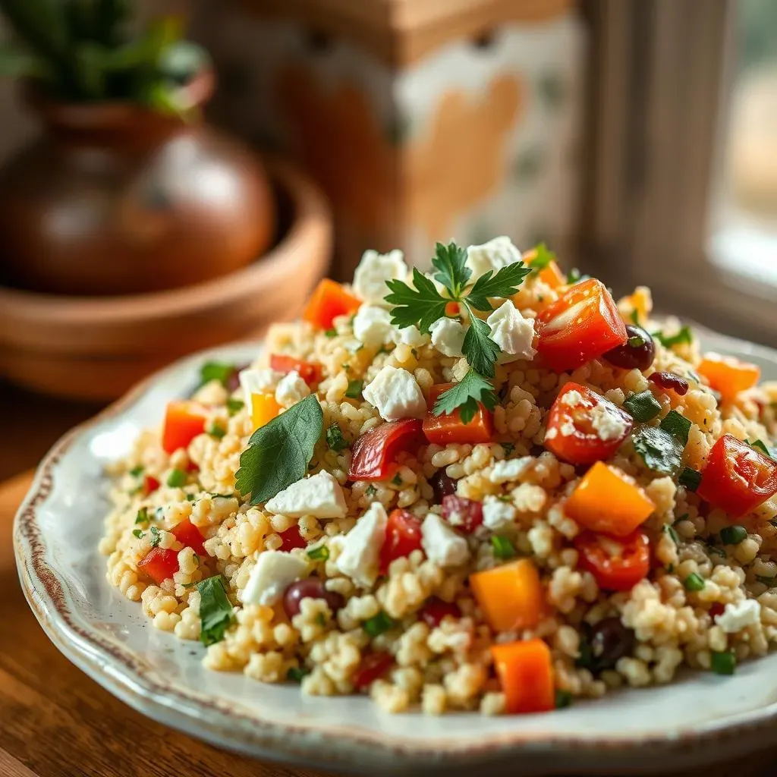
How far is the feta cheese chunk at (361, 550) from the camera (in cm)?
37.9
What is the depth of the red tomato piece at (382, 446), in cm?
40.2
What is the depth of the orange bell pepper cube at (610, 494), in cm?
37.8
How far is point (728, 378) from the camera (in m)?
0.455
